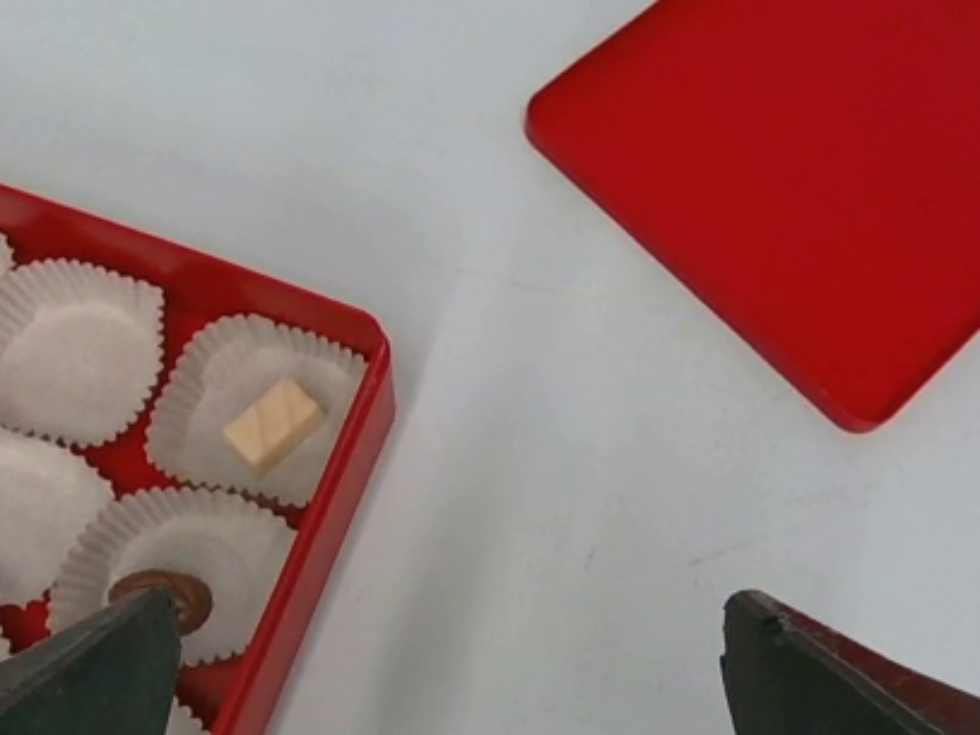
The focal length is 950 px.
**Question:** To turn away from the red square lid, should the wrist camera pan right or left?
**Answer:** Left.

**Question:** If the screen darkens row by row starting at the bottom, which of the red square lid or the tan cube at pixel x=270, y=422 goes dark first?
**Answer:** The tan cube.

**Question:** If this photo were rotated 180 degrees, which side of the tan cube at pixel x=270, y=422 would the red square lid be on: left or right?
**Answer:** Left.

